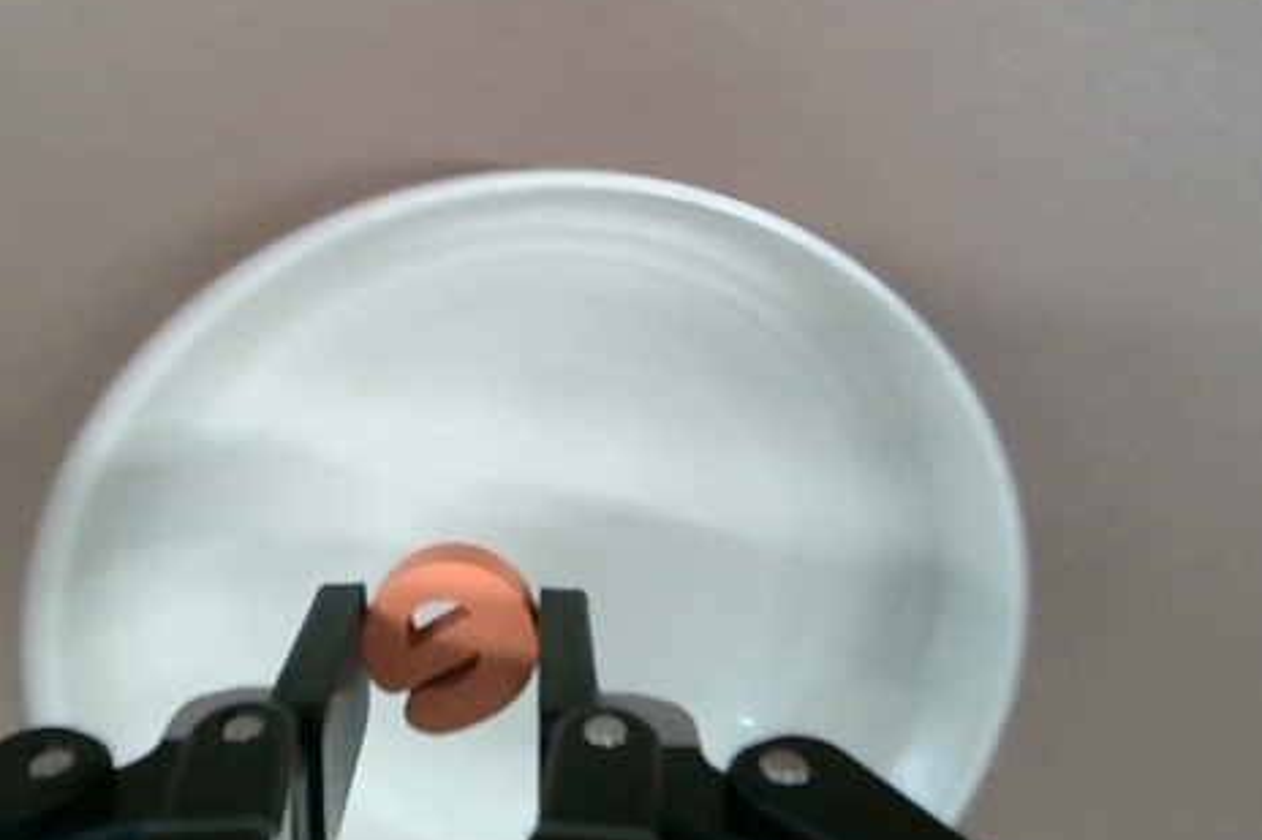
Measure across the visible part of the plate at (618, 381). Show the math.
Real size: about 18.5 cm
Opposite edges: (73, 445), (1017, 513)
Apparent size = sqrt((1017 - 73)^2 + (513 - 445)^2) = 946 px
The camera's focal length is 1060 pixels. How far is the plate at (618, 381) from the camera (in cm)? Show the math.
Distance from the camera = focal length * real size / apparent size = 1060 * 18.5 / 946 = 20.7 cm
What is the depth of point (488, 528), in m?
0.22
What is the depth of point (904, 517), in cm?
22.4
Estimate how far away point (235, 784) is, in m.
0.11
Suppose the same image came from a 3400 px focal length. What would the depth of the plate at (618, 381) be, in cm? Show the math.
Distance from the camera = focal length * real size / apparent size = 3400 * 18.5 / 946 = 66.5 cm
